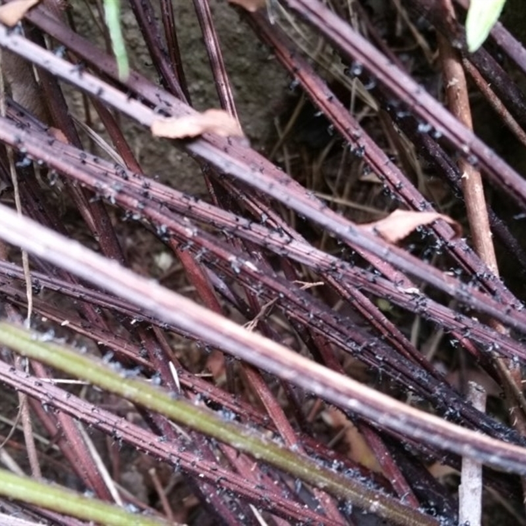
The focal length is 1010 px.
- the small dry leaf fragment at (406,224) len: 2.9 cm
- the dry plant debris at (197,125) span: 2.7 cm
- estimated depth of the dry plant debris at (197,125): 30.6 cm
